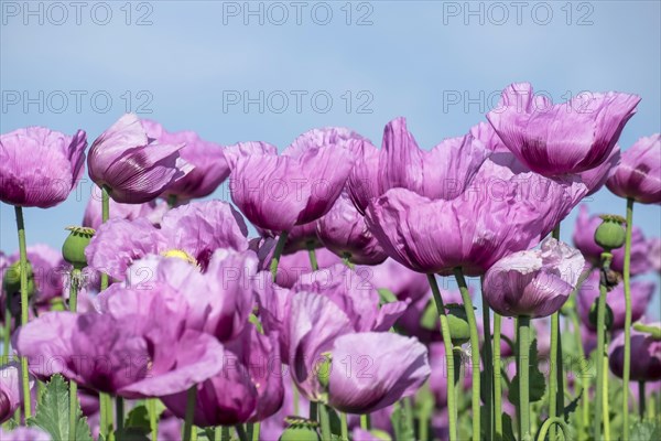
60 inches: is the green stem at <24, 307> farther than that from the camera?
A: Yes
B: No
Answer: B: No
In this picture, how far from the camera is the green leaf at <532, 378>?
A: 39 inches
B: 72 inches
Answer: A: 39 inches
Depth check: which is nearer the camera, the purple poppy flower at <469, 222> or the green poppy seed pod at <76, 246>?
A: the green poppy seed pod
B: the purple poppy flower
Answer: B: the purple poppy flower
